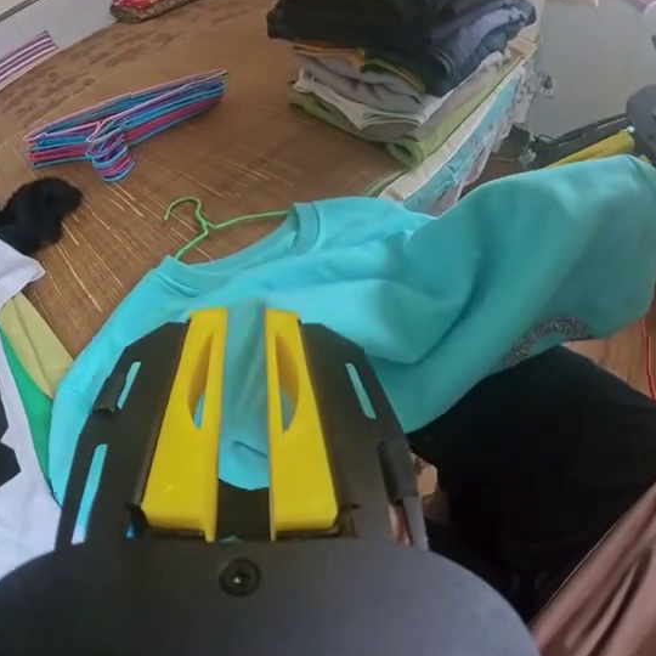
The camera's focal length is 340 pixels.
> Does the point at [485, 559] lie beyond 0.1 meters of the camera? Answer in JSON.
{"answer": true}
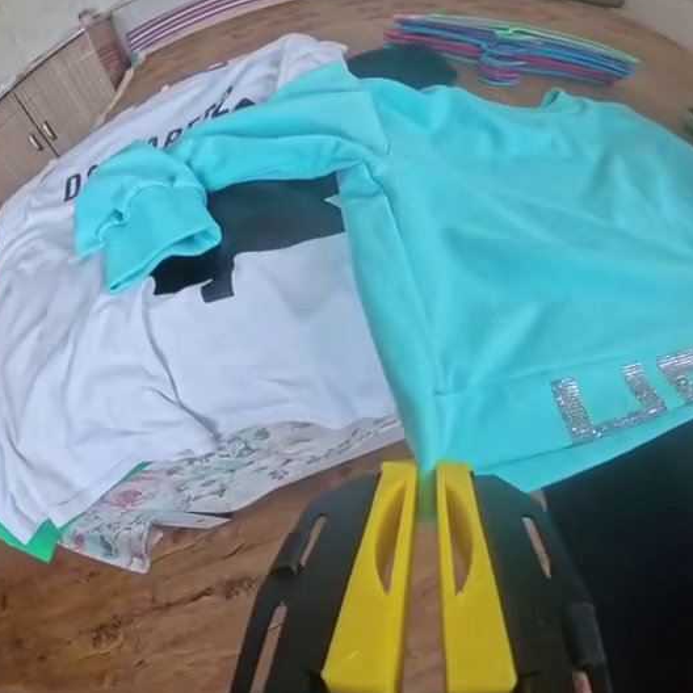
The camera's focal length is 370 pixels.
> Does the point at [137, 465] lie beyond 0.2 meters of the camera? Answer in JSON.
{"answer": true}
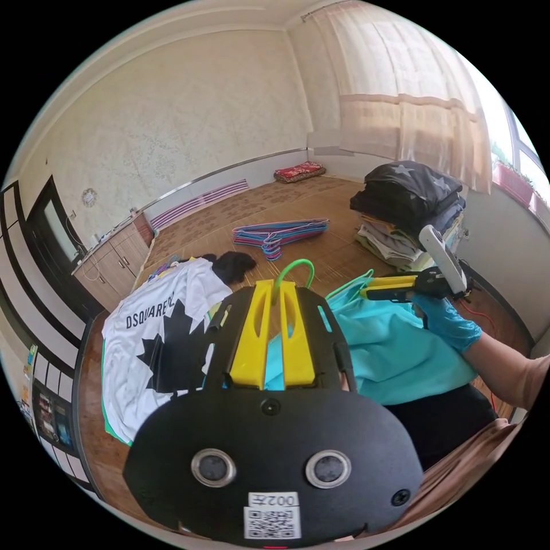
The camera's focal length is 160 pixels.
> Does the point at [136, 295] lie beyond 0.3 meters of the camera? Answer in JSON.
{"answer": true}
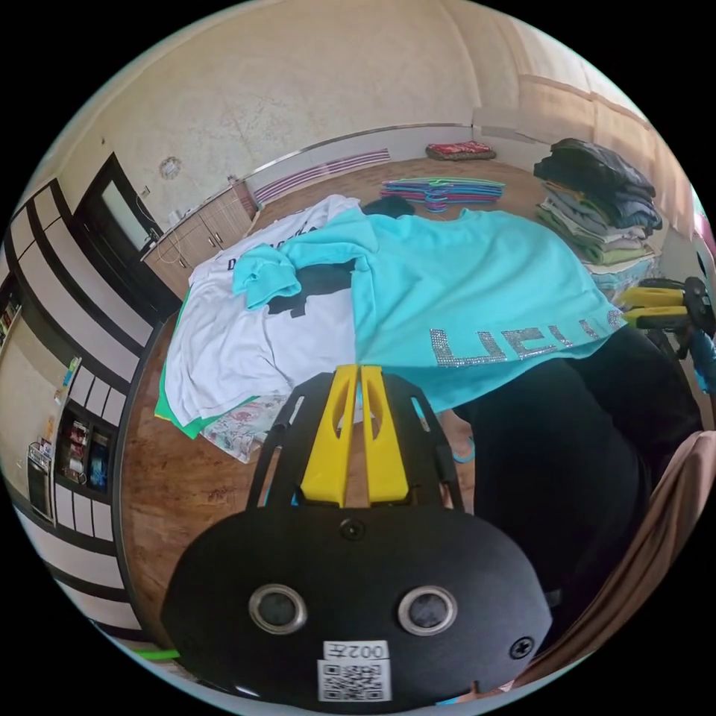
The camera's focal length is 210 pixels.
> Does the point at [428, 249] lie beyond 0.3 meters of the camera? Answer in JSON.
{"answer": true}
